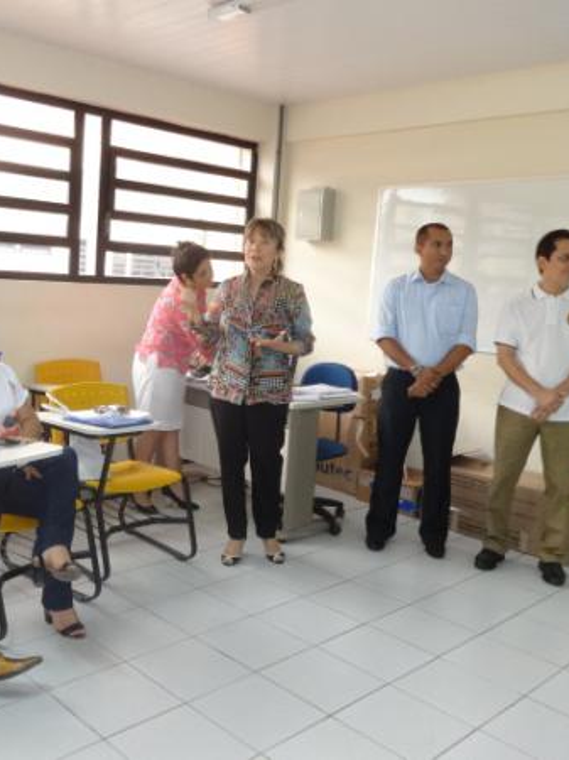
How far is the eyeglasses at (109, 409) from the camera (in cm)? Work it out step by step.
Opposite edges: (93, 409), (129, 409)
Physical size: about 15.5 cm
Apparent size = 129 - 93 = 36 px
Focal length: about 760 px
Depth = focal length * physical size / apparent size = 760 * 15.5 / 36 = 327.2 cm
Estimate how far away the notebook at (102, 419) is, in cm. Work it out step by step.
Opposite edges: (63, 416), (151, 419)
Physical size: about 36.3 cm
Apparent size = sqrt((151 - 63)^2 + (419 - 416)^2) = 88 px
Depth = focal length * physical size / apparent size = 760 * 36.3 / 88 = 313.5 cm
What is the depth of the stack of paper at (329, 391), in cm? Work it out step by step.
Opposite edges: (292, 392), (357, 392)
Physical size: about 35.5 cm
Apparent size = 357 - 292 = 65 px
Depth = focal length * physical size / apparent size = 760 * 35.5 / 65 = 415.1 cm
